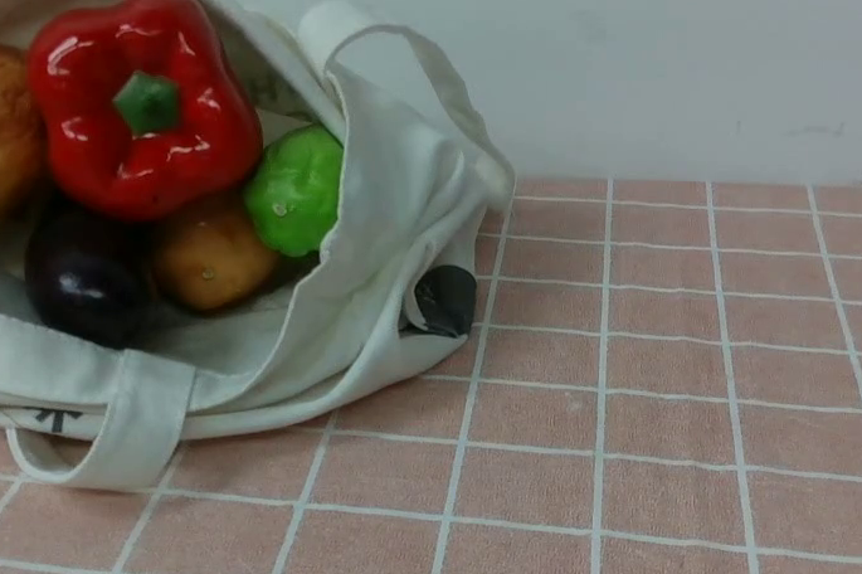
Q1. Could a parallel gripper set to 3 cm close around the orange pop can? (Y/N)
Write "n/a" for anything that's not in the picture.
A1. n/a

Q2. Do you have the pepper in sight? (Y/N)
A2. Y

